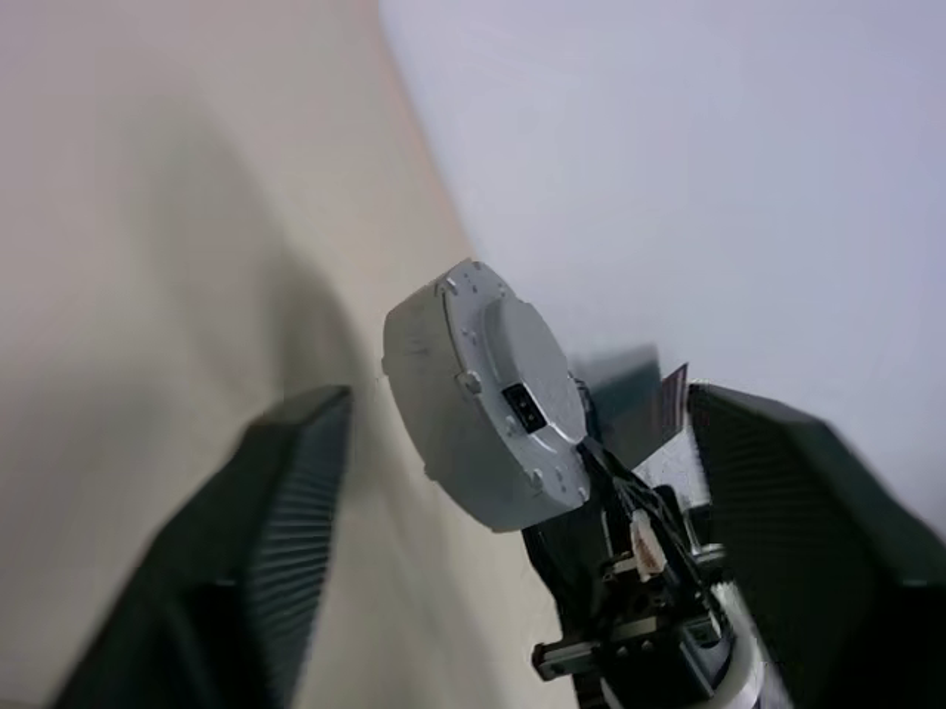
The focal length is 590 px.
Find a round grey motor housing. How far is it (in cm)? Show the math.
Pixel: (488, 398)
Endpoints: (440, 278), (538, 522)
Size in the image = √((538 − 440)² + (522 − 278)²) = 263 px
Actual size ≈ 7.7 cm
Distance = focal length × actual size / size in the image = 590 × 7.7 / 263 = 17.3 cm
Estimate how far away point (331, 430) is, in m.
0.089
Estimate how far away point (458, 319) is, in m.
0.167
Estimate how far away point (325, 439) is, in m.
0.086
